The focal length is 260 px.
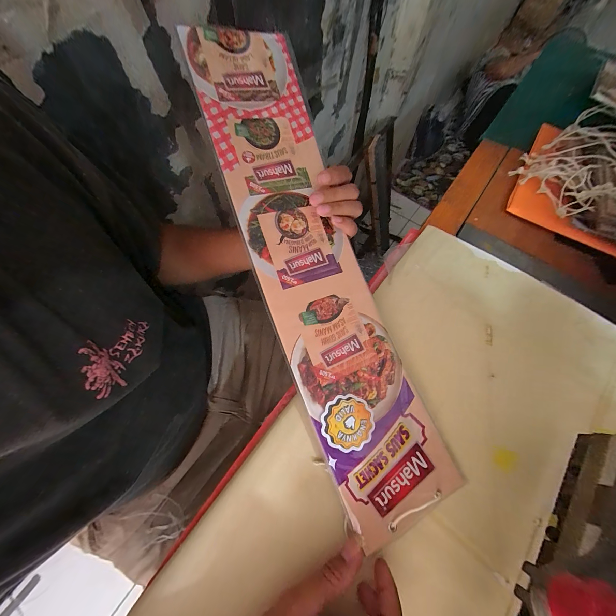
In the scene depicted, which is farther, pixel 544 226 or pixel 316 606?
pixel 544 226

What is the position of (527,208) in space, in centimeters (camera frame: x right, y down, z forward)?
(34.1, -15.4, 40.9)

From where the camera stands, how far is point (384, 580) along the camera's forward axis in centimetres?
21.7

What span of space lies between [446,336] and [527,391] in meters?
0.107

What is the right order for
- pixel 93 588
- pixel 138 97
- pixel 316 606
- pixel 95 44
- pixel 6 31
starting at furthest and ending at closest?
pixel 93 588 → pixel 138 97 → pixel 95 44 → pixel 6 31 → pixel 316 606

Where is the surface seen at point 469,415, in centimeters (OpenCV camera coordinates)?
(18.4, 12.2, 30.0)

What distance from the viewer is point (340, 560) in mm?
217

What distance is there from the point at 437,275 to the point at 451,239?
7.1 cm

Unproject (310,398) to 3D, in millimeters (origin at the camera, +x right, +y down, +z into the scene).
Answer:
(3, 91, 263)

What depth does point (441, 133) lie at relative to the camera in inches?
57.07

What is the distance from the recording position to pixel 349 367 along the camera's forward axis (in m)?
0.283

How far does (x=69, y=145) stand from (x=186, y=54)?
174mm

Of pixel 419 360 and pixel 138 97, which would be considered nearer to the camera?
pixel 419 360

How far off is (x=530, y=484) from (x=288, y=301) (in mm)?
312

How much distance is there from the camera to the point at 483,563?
9.56 inches

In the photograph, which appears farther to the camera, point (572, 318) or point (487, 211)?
point (487, 211)

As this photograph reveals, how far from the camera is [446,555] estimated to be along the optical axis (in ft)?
0.806

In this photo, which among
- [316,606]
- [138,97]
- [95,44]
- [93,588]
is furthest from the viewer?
[93,588]

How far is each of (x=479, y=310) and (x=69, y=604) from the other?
1418 mm

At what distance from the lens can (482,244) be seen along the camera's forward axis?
399 millimetres

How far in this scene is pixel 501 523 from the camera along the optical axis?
0.839ft

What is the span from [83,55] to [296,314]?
0.396m

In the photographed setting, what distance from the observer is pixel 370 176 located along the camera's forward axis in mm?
979
